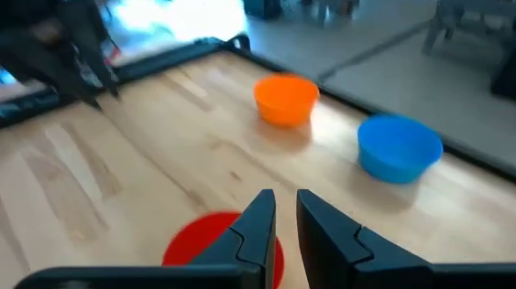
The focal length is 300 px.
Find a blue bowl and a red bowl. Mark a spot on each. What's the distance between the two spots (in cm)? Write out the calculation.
Blue bowl: at (400, 144), depth ≈ 47.7 cm
Red bowl: at (204, 225), depth ≈ 32.2 cm
Gap in the image plane ≈ 29.7 cm
Depth gap = 47.7 - 32.2 = 15.5 cm
Straight-line distance = √(gap in the image plane² + depth gap²) = √(29.7² + 15.5²) = 33.5 cm
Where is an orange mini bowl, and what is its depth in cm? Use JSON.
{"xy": [286, 92], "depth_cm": 58.5}
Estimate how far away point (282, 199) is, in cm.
40.9
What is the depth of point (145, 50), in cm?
77.0
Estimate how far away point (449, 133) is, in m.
1.94
